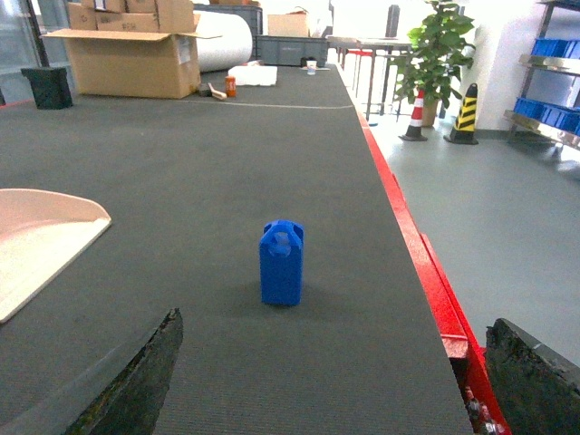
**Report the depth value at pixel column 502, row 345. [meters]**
0.091 meters.

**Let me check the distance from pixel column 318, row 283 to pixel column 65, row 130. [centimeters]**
99.7 centimeters.

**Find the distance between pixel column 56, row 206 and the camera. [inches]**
22.1 inches.

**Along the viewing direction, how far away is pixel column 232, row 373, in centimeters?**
33.9 centimeters.

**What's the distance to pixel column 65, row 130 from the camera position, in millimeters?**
1067 millimeters.

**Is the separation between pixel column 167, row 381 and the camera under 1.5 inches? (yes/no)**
No.

